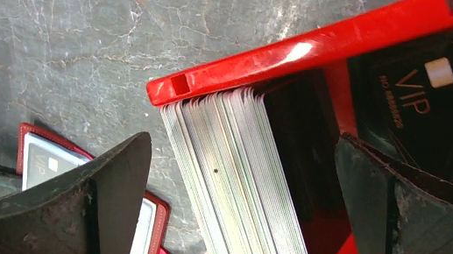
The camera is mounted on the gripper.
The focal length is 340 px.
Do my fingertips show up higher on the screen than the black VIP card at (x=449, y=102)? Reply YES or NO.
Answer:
NO.
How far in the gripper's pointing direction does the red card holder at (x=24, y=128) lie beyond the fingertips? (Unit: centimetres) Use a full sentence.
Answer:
Along the tool axis, the red card holder at (x=24, y=128) sits beyond the tool tip by 9.3 centimetres.
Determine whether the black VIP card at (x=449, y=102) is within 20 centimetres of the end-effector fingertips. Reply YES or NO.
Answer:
YES
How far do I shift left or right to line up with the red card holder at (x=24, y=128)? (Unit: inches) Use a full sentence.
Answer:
Relative to the jaws, the side-to-side position of the red card holder at (x=24, y=128) is 7.6 inches left.
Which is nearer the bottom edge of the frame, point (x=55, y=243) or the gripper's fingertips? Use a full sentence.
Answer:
Point (x=55, y=243) is nearer the bottom of the frame than the gripper's fingertips.
